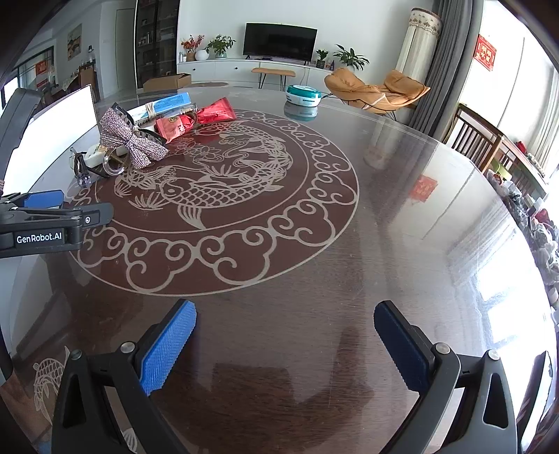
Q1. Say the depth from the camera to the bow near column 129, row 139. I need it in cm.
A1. About 15 centimetres

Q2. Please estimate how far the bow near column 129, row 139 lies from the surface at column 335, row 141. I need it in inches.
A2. About 10 inches

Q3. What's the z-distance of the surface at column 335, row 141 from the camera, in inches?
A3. About 11 inches

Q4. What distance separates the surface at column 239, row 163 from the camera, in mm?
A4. About 208 millimetres

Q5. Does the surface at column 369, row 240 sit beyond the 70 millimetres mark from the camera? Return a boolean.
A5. True

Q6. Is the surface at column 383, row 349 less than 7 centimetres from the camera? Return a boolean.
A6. False

